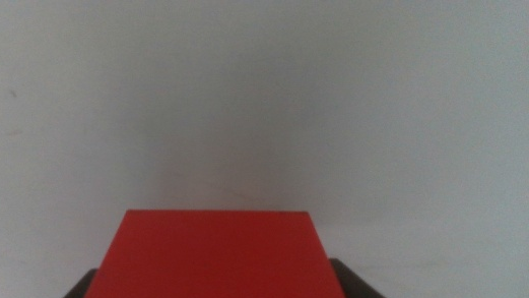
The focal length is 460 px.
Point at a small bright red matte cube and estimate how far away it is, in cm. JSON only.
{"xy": [216, 294], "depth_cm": 9.9}
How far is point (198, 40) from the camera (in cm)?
14.6
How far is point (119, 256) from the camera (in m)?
0.114
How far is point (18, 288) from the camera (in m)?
0.163
